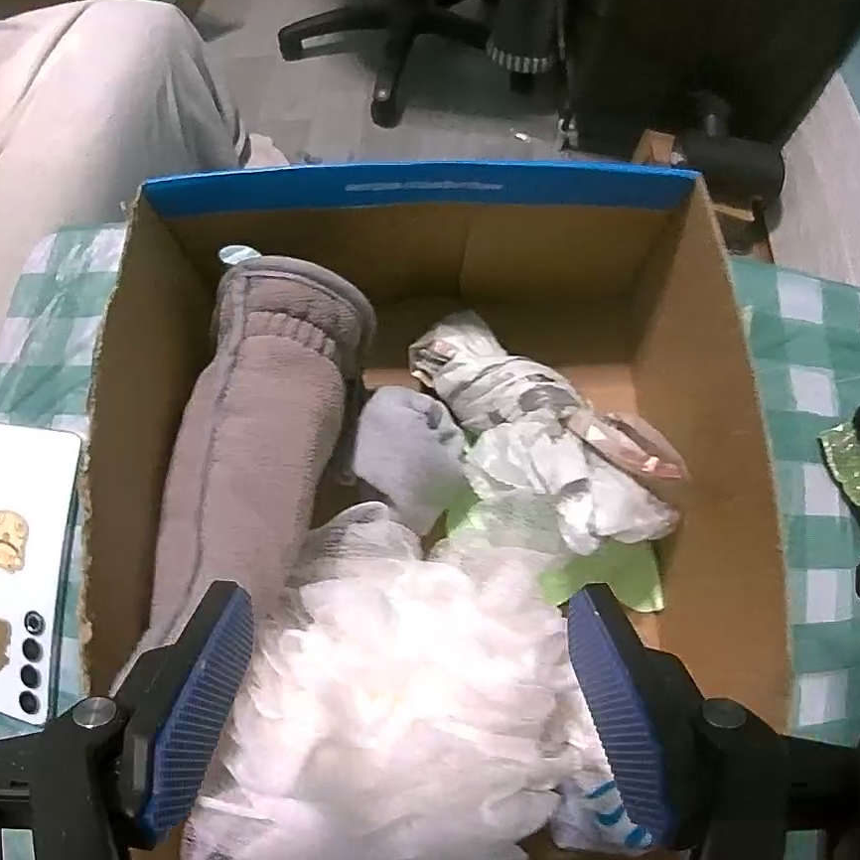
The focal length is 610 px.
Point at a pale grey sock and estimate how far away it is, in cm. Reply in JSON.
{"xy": [406, 445], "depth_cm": 22.7}
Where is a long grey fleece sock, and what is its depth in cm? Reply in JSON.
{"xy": [252, 439], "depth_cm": 19.1}
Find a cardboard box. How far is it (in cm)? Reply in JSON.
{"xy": [749, 399], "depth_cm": 18.0}
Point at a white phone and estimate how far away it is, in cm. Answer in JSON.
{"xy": [13, 569], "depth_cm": 25.7}
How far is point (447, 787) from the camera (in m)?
0.146
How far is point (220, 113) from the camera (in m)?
0.963
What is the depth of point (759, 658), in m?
0.169
